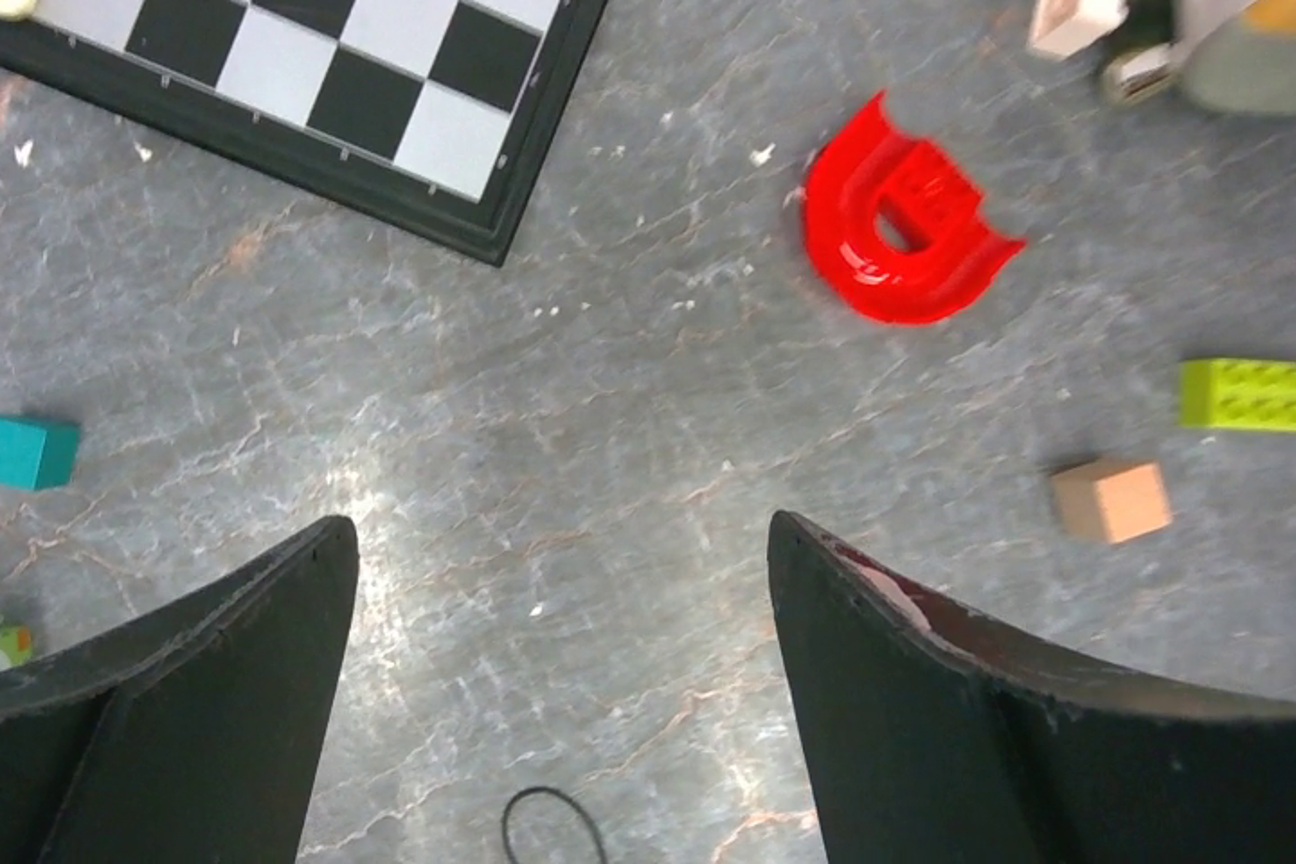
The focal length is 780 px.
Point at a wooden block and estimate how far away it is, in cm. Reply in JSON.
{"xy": [1111, 495], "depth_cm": 33.9}
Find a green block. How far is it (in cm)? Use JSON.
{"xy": [1244, 395], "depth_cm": 35.6}
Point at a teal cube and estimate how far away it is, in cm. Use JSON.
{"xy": [26, 445], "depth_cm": 29.8}
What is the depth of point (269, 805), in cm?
10.3
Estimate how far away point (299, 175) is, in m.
0.301
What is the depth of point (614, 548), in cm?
34.7
